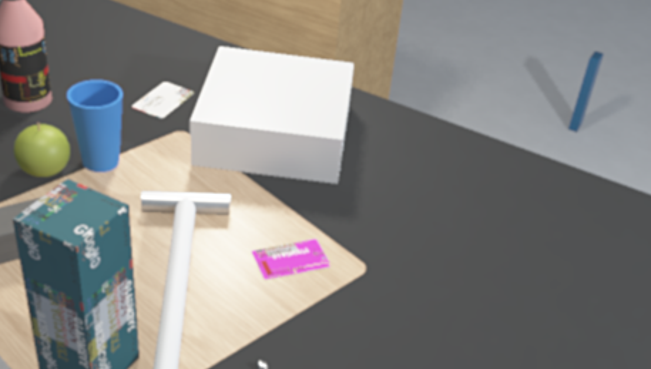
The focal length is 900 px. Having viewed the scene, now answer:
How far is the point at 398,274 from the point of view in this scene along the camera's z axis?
3.588ft

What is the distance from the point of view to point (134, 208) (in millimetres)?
1151

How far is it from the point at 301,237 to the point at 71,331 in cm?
36.0

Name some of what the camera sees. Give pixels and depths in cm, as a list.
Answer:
- card [163, 100]: 135.9 cm

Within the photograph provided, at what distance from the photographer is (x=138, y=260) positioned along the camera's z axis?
107.6 centimetres

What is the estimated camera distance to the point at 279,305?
1.034m

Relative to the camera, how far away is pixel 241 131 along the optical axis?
1.194 m

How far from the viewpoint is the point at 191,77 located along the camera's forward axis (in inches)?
55.88

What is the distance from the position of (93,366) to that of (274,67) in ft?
1.919

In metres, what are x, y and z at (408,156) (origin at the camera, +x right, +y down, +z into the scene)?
(0.119, -0.041, 1.298)

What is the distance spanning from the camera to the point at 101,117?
1146 millimetres

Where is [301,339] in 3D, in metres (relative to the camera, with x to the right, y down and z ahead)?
(-0.027, 0.172, 0.994)

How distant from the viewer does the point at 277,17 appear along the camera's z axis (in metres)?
2.246

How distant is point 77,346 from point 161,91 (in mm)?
596

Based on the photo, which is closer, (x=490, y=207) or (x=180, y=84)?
(x=490, y=207)

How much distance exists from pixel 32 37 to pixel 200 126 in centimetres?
27.1

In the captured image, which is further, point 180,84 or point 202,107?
point 180,84
